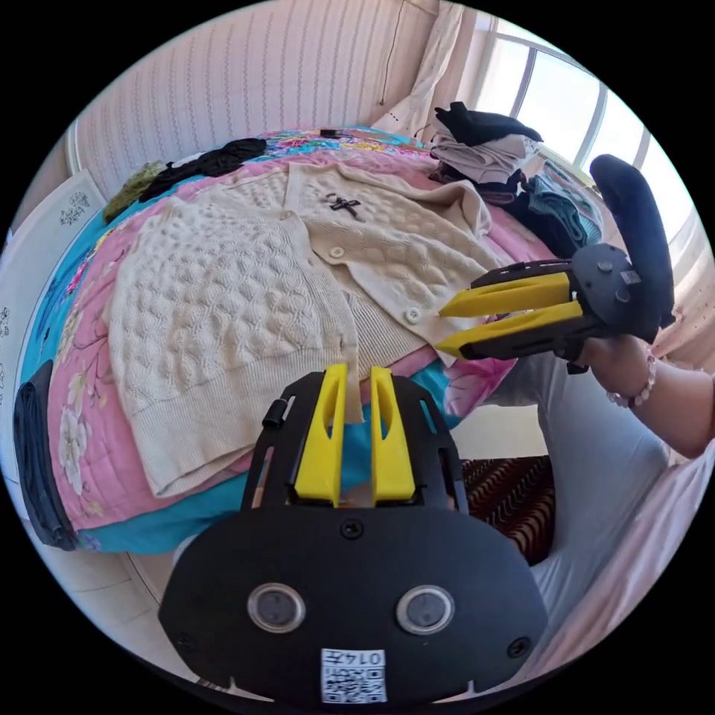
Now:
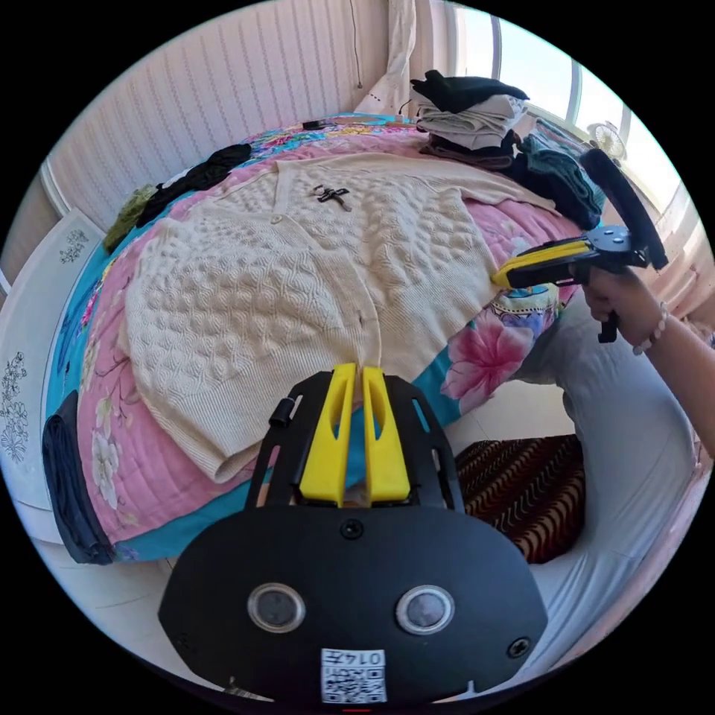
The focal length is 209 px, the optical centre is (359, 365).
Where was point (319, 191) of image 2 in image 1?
[332, 199]
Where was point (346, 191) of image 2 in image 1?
[358, 203]
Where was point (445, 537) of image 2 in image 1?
on the gripper
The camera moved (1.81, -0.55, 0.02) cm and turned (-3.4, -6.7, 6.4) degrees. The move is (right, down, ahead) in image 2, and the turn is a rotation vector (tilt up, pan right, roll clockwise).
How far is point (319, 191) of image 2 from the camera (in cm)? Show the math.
Same point in image 1: (332, 199)
Lens distortion: too large to triangulate
Depth ≈ 28.2 cm
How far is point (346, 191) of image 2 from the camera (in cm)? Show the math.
Same point in image 1: (358, 203)
Lens distortion: too large to triangulate
Depth ≈ 27.7 cm
